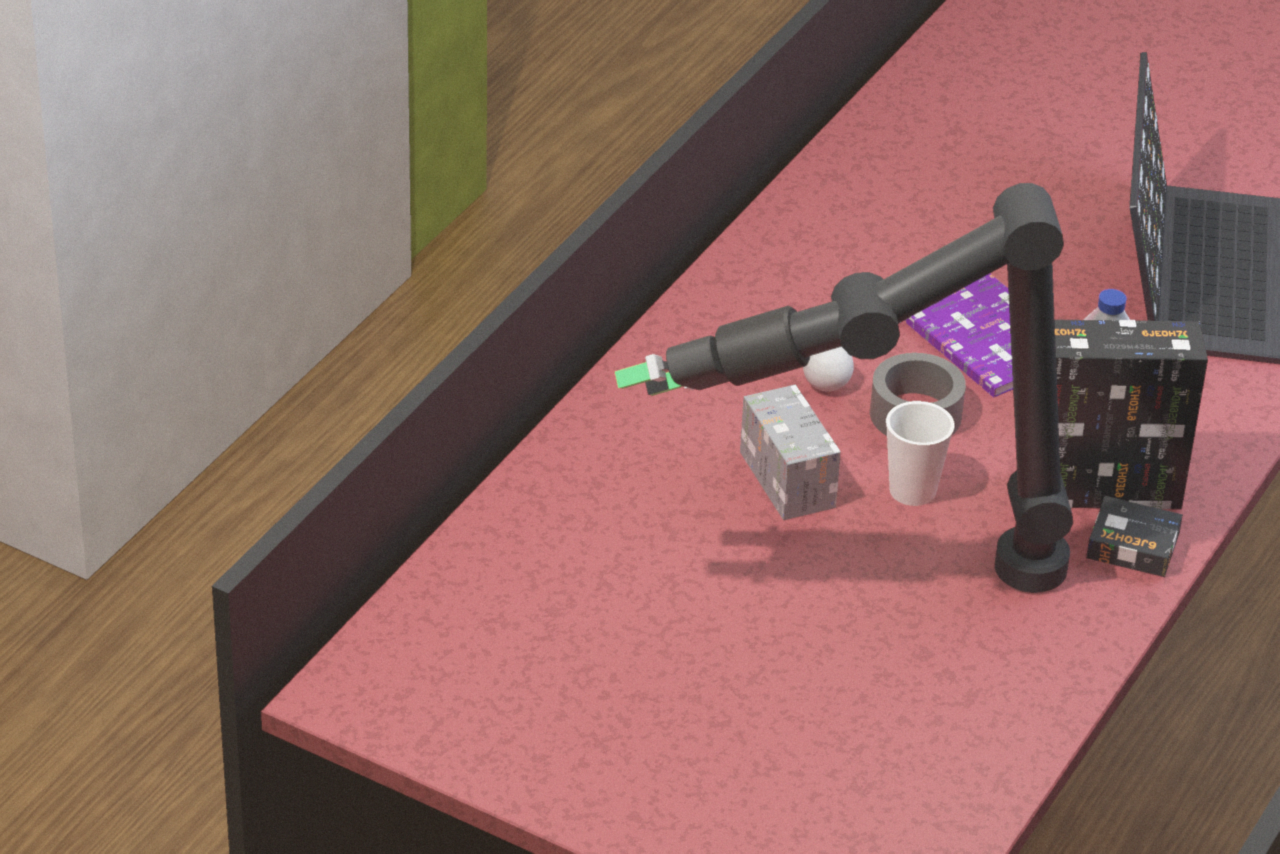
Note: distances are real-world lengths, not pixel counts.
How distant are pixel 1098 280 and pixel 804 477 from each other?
57.1 centimetres

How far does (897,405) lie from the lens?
148.63 inches

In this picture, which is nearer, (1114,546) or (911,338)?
(1114,546)

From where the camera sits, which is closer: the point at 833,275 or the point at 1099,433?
the point at 1099,433

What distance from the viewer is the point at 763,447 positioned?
370.3 cm

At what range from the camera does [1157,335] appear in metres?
3.62

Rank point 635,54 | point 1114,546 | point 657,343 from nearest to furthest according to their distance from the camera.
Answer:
point 1114,546 < point 657,343 < point 635,54

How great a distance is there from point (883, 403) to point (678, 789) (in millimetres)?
604

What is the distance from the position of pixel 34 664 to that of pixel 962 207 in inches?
58.74

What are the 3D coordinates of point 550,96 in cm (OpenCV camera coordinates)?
(-15.3, -56.3, 585.8)

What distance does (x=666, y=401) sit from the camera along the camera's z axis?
12.611 feet

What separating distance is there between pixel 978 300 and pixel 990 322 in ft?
0.14

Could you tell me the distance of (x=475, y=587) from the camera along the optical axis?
141.65 inches

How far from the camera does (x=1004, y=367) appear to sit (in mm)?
3888

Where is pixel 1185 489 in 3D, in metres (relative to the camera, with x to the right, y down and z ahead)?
(0.589, 0.067, 3.710)

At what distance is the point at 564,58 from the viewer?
594.9cm

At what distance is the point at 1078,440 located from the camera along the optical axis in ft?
12.02
